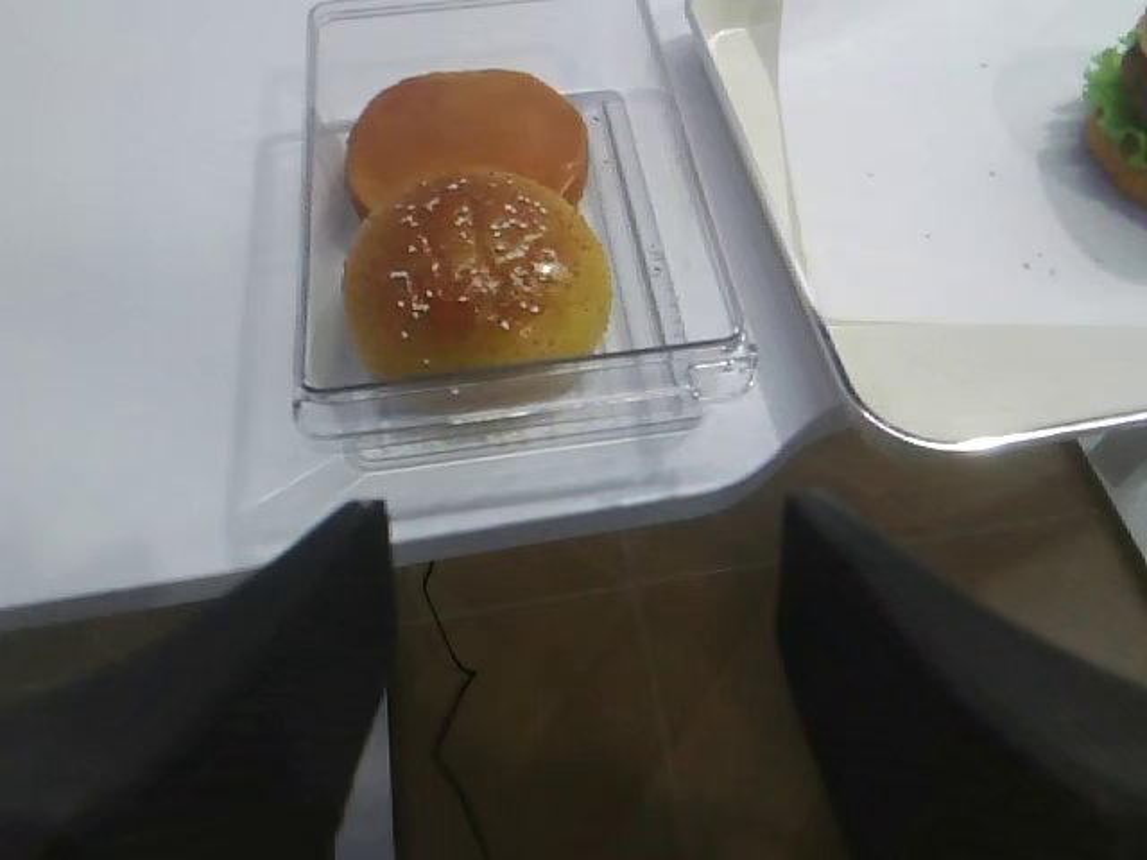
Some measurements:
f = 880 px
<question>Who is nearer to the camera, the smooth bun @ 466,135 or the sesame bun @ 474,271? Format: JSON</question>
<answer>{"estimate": "sesame bun"}</answer>
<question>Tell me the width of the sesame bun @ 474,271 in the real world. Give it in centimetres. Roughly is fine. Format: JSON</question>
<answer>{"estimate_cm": 9}</answer>
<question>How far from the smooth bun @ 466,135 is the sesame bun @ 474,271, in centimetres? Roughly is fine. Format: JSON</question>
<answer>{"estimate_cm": 10}</answer>
